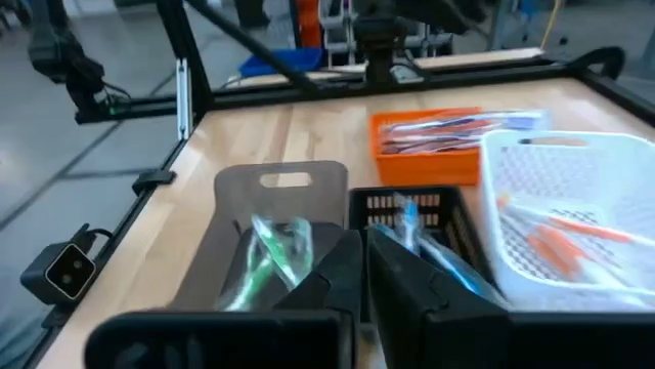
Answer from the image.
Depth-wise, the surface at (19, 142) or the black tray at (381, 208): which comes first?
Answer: The black tray at (381, 208).
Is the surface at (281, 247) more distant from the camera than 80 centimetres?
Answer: No.
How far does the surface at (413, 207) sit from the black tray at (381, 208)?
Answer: 3.7 centimetres.
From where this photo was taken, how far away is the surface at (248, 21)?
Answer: 426.0 centimetres.
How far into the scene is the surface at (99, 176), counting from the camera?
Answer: 213.7 centimetres.
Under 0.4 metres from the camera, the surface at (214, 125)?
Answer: No.
